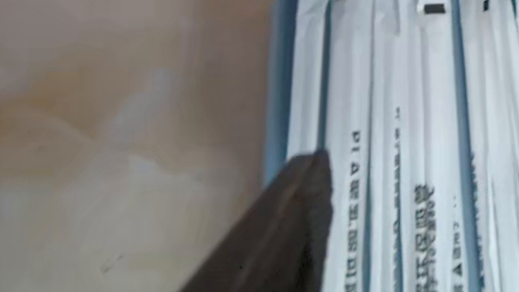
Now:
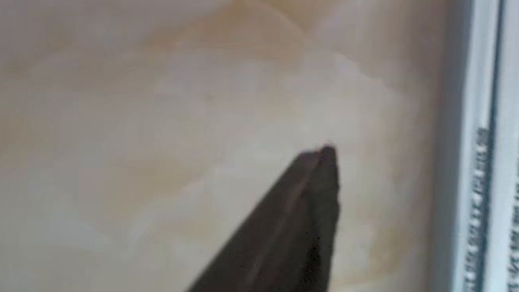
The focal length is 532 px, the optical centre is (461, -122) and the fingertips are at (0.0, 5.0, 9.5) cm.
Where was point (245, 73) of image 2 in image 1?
[7, 199]
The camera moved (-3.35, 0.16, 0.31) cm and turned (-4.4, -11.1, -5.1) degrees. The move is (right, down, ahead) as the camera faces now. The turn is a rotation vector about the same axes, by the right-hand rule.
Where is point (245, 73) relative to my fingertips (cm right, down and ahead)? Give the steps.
In image 1: (7, 199)
Lens distortion: small
Corrected for the turn = (7, 199) rotated by (4.4, 11.1, 5.1) degrees = (154, 79)
Disparity in x = 154 - 245 = -91 px
Pixels from centre = 154 - 461 = -307 px
Depth = (focal length × move right - pixels from centre × move ahead) / disparity = (532 × (-3.35) - (-307) × 0.31) / (-91) = (-1782.2 - (-95.17)) / (-91) = -1687.03 / (-91) = 18.5 cm
Right of the camera ≈ -7.5 cm
Down from the camera ≈ 6.4 cm
Offset = (right, down, depth) - fingertips = (-7.5, 6.4, 18.5) - (0.0, 5.0, 9.5) = (-7.5, 1.4, 9.0) cm
Between the fingers? no
